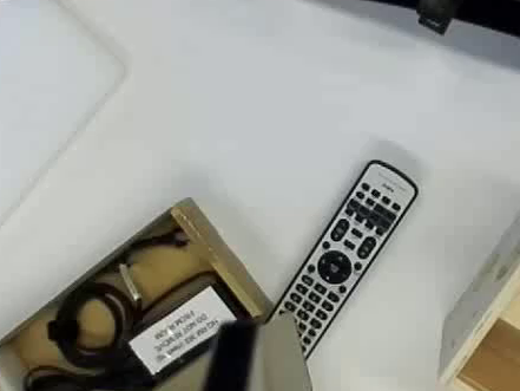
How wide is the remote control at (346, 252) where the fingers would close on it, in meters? The remote control at (346, 252): about 0.049 meters.
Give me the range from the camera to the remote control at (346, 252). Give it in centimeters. The remote control at (346, 252) sits about 75.1 centimeters away.
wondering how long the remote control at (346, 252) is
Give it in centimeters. 16.5 centimeters.
